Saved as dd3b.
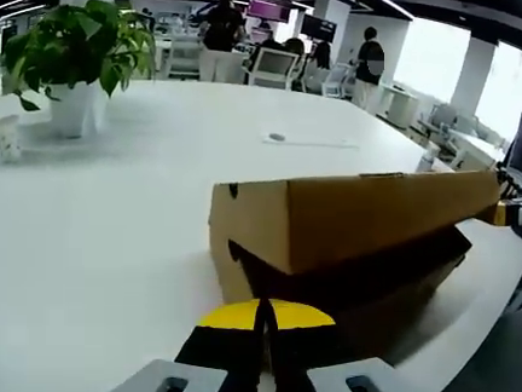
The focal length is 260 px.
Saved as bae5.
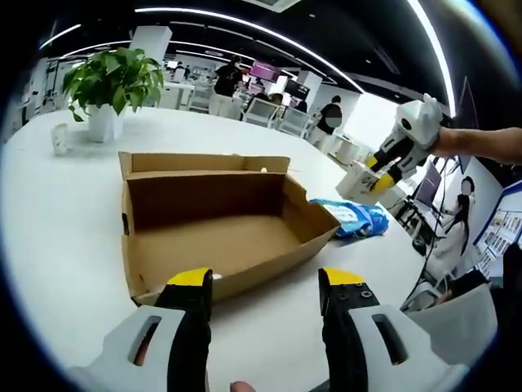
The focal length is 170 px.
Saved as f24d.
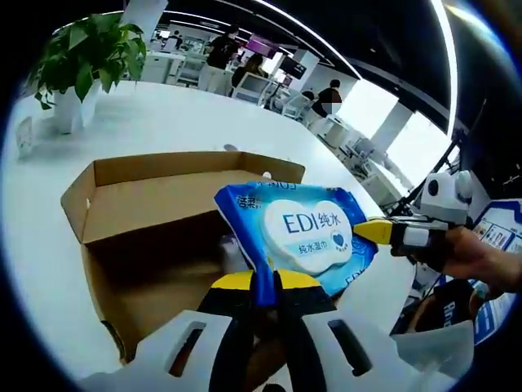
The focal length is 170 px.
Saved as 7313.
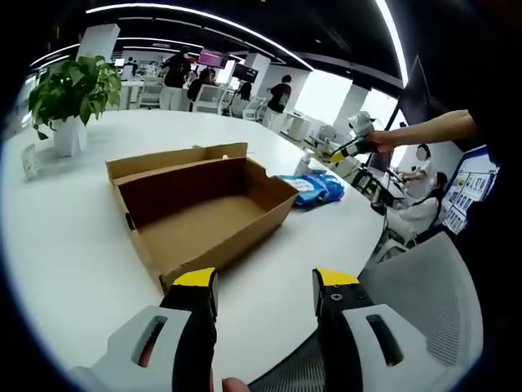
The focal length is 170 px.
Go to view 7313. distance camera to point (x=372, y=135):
43 centimetres
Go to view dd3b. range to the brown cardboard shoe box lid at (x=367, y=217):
11 centimetres
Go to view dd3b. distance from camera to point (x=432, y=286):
27 centimetres
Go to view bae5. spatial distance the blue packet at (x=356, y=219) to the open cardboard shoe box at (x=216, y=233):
34 centimetres
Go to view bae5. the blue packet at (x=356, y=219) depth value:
40 centimetres
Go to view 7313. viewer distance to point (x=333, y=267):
32 centimetres
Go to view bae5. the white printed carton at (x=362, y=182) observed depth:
26 centimetres
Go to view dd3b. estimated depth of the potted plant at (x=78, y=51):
30 centimetres
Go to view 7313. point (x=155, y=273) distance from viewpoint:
12 centimetres
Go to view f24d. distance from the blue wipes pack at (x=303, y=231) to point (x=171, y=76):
347 centimetres
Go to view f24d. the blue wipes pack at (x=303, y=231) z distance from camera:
14 centimetres
